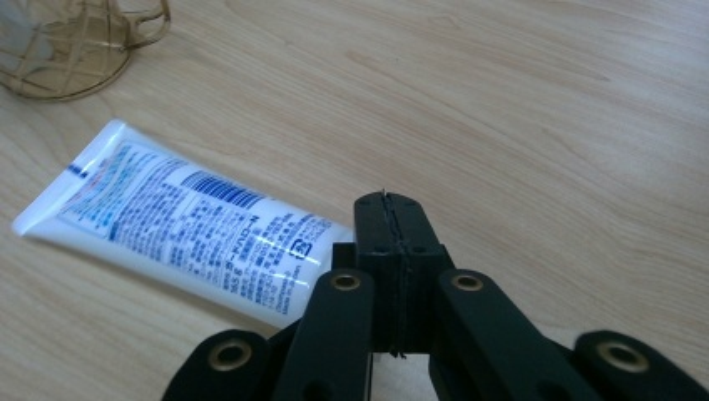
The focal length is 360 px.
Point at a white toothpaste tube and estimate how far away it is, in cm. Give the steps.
Location: (136, 208)
Endpoints: (164, 281), (204, 169)
Size in the image = √((204 − 164)² + (281 − 169)²) = 119 px
True size ≈ 4.7 cm
Depth = focal length × true size ÷ size in the image = 360 × 4.7 ÷ 119 = 14.2 cm
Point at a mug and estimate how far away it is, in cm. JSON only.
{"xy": [69, 39], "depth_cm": 17.0}
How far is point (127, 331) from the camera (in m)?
0.135
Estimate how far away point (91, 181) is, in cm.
15.3
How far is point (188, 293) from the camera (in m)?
0.143
